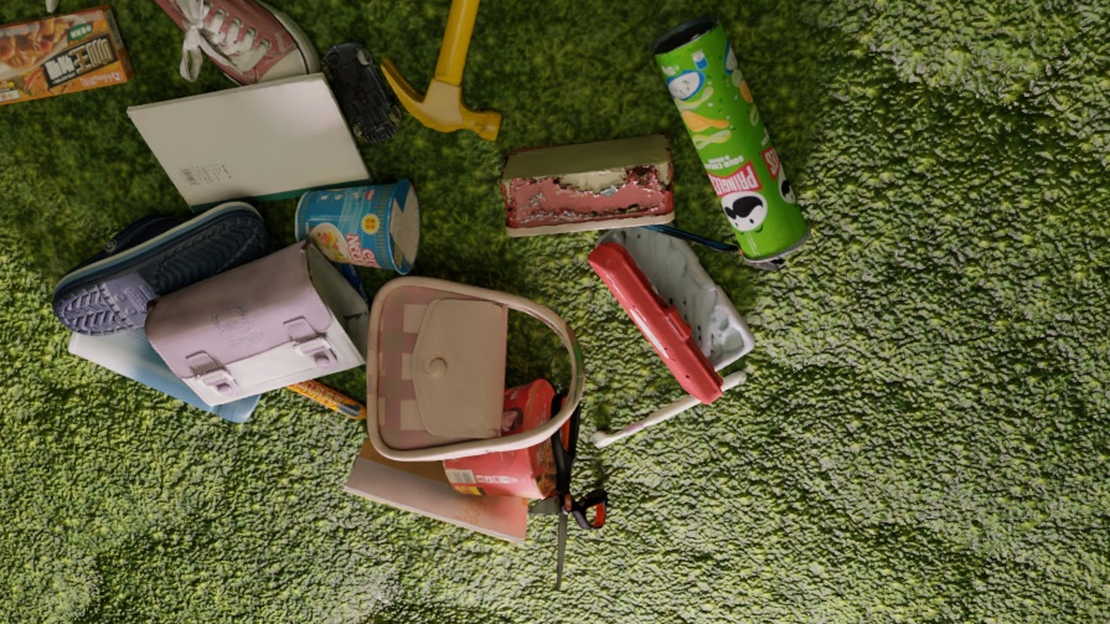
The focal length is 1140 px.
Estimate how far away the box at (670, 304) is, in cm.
118.9
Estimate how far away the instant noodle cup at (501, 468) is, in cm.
127.0
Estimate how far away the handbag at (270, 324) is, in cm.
119.6
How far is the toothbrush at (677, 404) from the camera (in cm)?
128.3
